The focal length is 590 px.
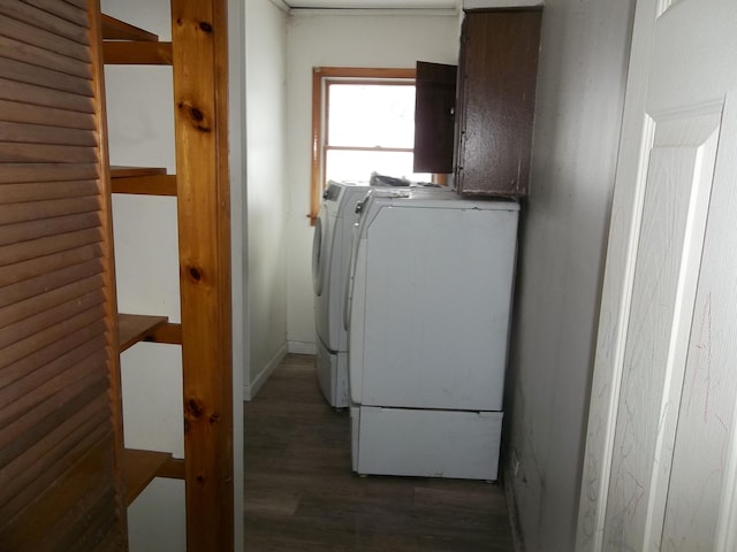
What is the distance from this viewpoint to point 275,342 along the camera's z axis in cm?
423

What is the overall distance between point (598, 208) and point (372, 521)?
65.4 inches

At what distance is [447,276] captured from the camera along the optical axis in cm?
258

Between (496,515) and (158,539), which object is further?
(496,515)

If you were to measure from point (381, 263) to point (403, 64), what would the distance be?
210 centimetres

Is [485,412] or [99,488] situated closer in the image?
[99,488]

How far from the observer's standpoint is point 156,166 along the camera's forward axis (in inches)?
64.8

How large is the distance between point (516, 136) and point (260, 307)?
6.84 feet

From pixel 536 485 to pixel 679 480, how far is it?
144 centimetres

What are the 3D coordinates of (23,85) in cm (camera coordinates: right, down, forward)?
(-52, -29, 88)

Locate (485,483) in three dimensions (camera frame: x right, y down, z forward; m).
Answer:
(0.55, 0.98, 2.76)

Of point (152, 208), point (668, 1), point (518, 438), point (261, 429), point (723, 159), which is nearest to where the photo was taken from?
point (723, 159)

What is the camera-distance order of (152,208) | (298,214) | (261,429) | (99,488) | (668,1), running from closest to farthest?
(668,1)
(99,488)
(152,208)
(261,429)
(298,214)

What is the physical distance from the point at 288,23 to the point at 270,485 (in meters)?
3.10

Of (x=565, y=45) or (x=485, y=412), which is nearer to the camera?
(x=565, y=45)

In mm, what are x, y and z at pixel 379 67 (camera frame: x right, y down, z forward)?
(77, -1475, 4129)

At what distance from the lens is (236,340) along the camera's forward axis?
1.78 meters

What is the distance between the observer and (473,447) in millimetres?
2709

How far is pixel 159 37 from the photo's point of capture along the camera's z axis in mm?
1580

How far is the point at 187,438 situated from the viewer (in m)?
1.71

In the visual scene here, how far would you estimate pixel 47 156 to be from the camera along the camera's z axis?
0.95m

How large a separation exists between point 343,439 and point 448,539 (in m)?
0.95

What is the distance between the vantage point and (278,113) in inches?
157
